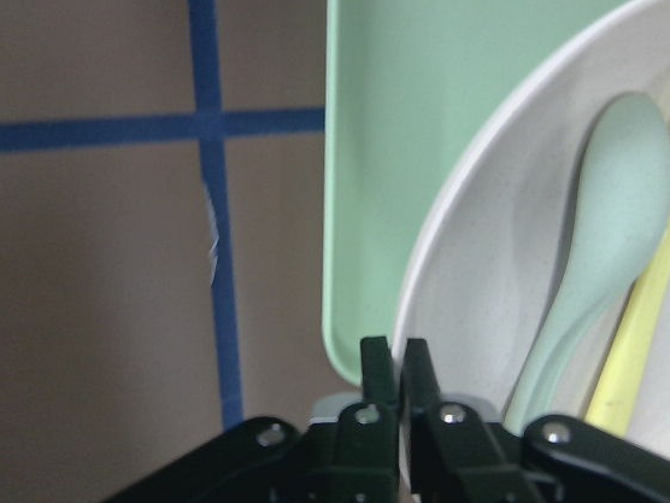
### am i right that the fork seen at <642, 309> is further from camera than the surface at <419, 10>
no

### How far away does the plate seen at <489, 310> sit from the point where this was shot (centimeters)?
~17.2cm

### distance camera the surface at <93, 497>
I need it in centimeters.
~24.0cm

